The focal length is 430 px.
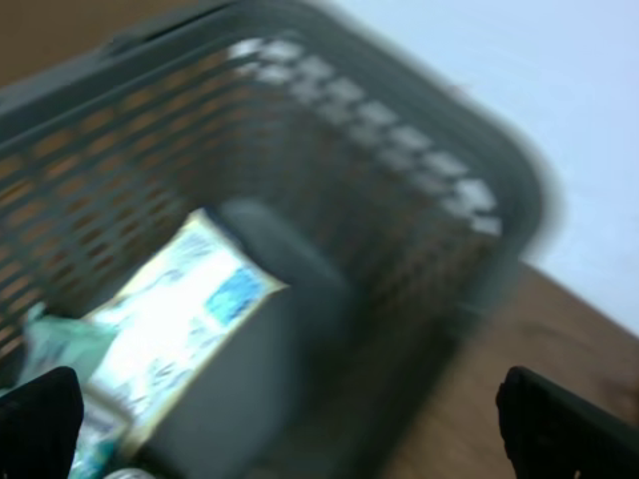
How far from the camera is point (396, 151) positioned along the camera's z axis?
0.379 metres

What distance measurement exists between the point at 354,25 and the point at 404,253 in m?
0.212

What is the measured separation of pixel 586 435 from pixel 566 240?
1.895ft

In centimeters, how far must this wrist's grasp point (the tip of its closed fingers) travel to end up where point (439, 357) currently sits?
16.4

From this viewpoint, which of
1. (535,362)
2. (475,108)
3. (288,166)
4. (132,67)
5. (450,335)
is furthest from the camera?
(535,362)

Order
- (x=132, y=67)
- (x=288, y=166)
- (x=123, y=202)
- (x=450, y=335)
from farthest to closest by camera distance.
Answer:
(x=288, y=166) → (x=123, y=202) → (x=132, y=67) → (x=450, y=335)

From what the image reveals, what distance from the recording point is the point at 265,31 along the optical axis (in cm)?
36.6

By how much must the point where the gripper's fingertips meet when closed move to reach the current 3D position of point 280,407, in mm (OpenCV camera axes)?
(-31, 131, 325)

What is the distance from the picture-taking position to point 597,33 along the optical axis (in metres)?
0.425

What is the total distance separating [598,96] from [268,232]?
14.79 inches

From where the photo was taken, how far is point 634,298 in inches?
22.71

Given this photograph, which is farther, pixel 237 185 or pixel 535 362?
pixel 535 362

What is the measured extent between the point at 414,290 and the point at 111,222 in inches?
11.30

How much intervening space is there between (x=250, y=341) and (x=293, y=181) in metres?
0.179

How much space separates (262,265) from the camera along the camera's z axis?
49.7cm

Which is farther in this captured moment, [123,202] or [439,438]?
[439,438]

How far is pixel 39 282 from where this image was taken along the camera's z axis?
1.151ft

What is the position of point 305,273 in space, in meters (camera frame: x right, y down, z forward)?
(-0.017, 0.040, 0.505)

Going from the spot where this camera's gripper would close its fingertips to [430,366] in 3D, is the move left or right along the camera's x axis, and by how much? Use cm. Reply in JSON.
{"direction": "right", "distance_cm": 6.9}

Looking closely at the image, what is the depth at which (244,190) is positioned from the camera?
0.520 meters

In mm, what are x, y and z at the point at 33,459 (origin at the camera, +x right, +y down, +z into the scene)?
(-54, 42, 77)

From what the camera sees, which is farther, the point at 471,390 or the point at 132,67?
the point at 471,390

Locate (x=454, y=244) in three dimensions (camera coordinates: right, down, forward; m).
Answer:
(0.112, 0.004, 0.370)

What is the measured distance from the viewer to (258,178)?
507 millimetres

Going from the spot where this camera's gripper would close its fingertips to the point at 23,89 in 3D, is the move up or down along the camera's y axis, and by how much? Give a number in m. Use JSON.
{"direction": "up", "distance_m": 0.126}

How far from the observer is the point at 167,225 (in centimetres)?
45.5

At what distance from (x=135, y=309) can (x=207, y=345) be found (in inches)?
3.00
